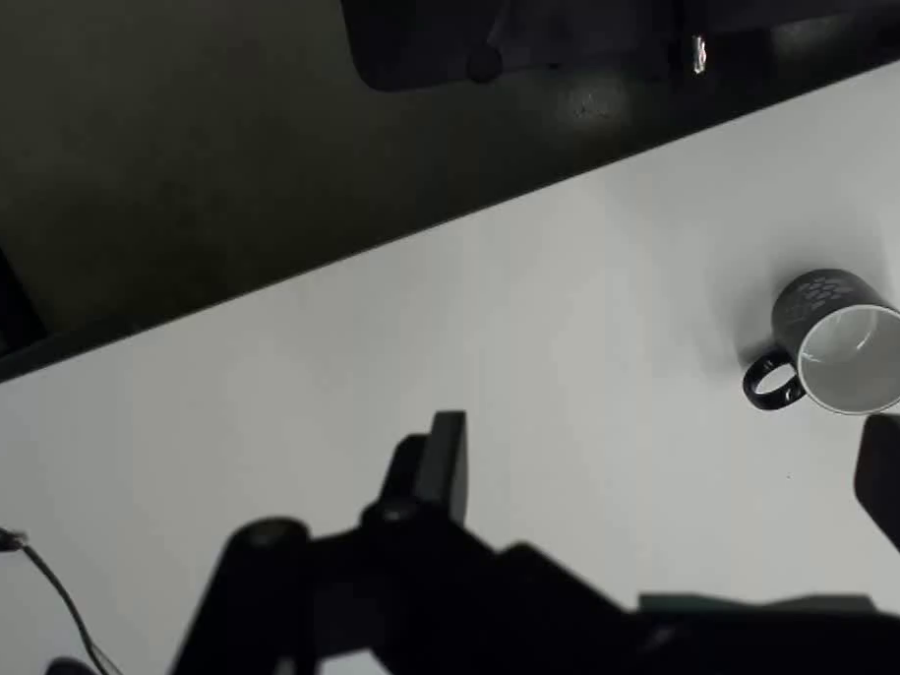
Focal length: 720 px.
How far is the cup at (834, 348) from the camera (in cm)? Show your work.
Actual size ≈ 10.9 cm
Edges: (831, 409), (839, 270)
Size in the image = sqrt((839 - 831)^2 + (409 - 270)^2) = 139 px
Distance = focal length * actual size / size in the image = 720 * 10.9 / 139 = 56.5 cm
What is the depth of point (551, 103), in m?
1.352
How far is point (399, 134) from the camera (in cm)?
141.6
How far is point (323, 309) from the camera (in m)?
0.679
